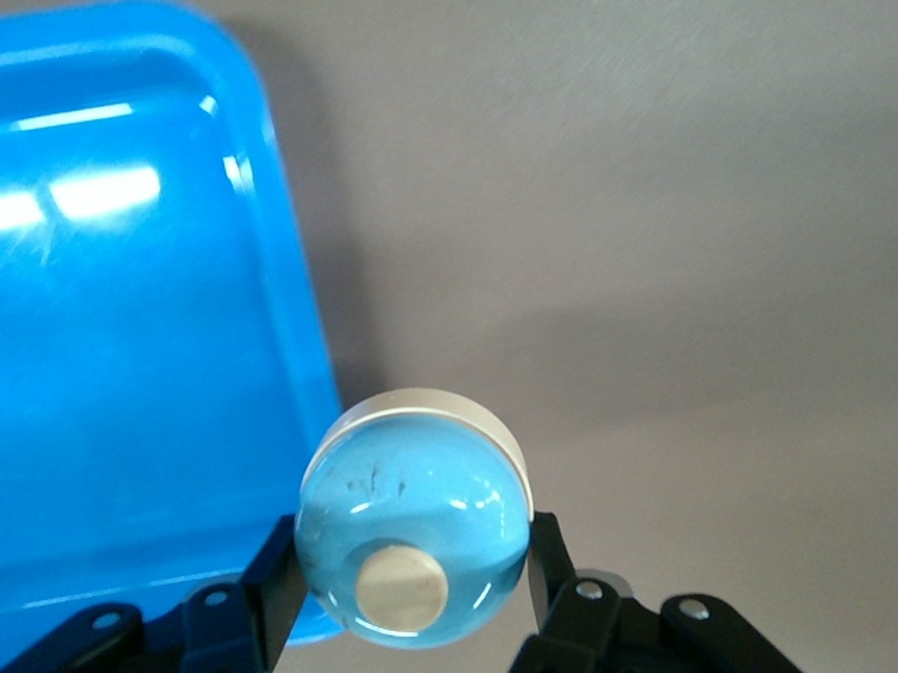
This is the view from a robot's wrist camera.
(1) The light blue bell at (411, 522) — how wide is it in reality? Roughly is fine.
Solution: 6 cm
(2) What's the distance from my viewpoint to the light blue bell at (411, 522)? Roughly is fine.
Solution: 12 cm
